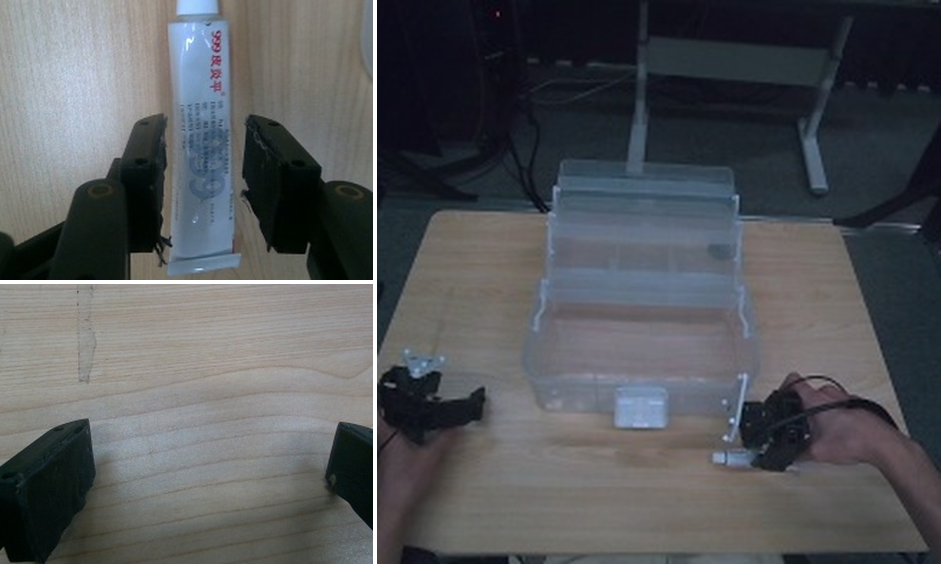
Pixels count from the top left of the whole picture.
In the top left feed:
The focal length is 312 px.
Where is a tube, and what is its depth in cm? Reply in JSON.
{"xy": [201, 112], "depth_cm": 11.7}
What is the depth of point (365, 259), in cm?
5.2
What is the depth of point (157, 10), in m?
0.123
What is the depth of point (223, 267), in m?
0.141
